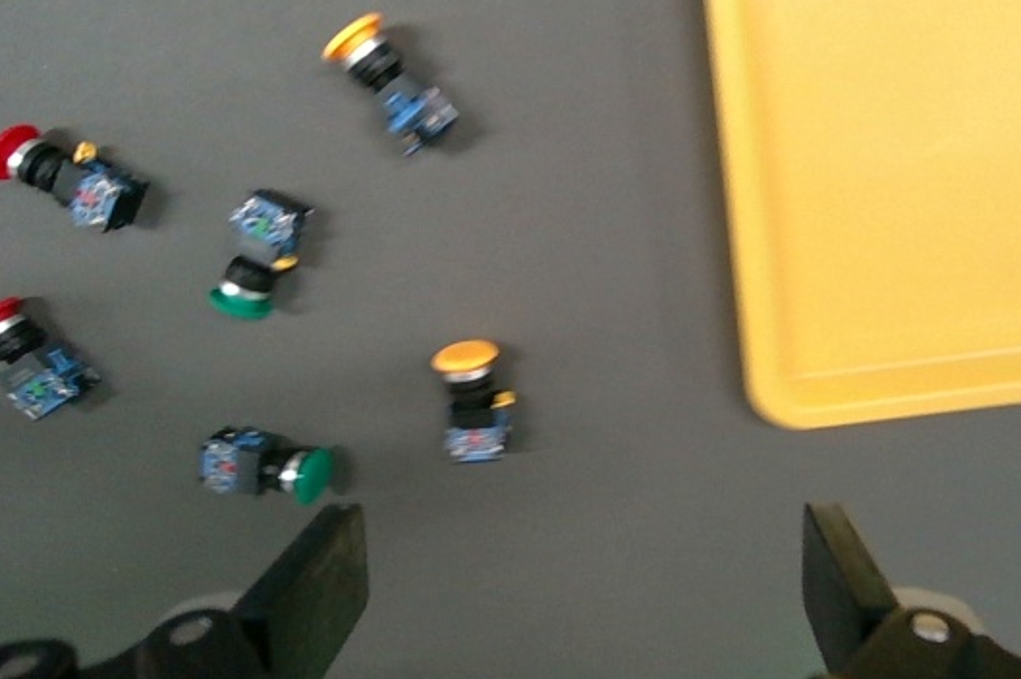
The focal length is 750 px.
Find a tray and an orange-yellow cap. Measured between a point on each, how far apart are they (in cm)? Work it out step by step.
Tray: pixel (946, 24), depth ≈ 44.7 cm
Orange-yellow cap: pixel (363, 27), depth ≈ 42.8 cm
Offset in the image plane ≈ 34.5 cm
Depth offset = 44.7 − 42.8 = 1.9 cm
Total distance = √(offset in the image plane² + depth offset²) = √(34.5² + 1.9²) = 34.6 cm
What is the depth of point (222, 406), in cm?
52.0
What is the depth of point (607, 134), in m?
0.47
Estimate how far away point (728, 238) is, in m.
0.48
